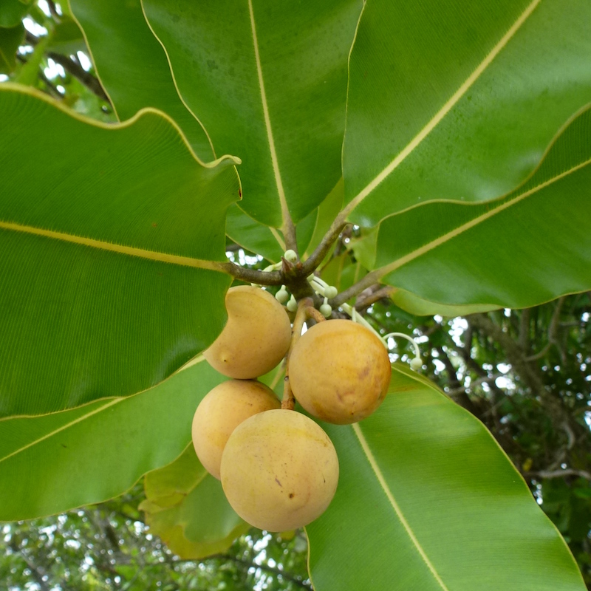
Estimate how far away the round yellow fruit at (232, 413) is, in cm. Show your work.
Edge pixels: (267, 386), (201, 464)
Actual span ≈ 3.5 cm
Span in the image = √((267 - 201)² + (464 - 386)²) = 102 px
Focal length ≈ 950 px
Depth = focal length · actual span / span in the image = 950 · 3.5 / 102 = 32.6 cm
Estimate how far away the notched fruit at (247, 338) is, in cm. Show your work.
Edge pixels: (266, 290), (232, 378)
Actual span ≈ 3.2 cm
Span in the image = √((266 - 232)² + (378 - 290)²) = 94 px
Depth = focal length · actual span / span in the image = 950 · 3.2 / 94 = 32.3 cm
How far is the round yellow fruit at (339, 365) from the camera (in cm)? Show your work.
Edge pixels: (339, 319), (339, 424)
Actual span ≈ 3.4 cm
Span in the image = 424 - 319 = 105 px
Depth = focal length · actual span / span in the image = 950 · 3.4 / 105 = 30.8 cm
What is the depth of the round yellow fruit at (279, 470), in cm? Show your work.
Edge pixels: (279, 409), (279, 532)
Actual span ≈ 3.8 cm
Span in the image = 532 - 409 = 123 px
Depth = focal length · actual span / span in the image = 950 · 3.8 / 123 = 29.3 cm
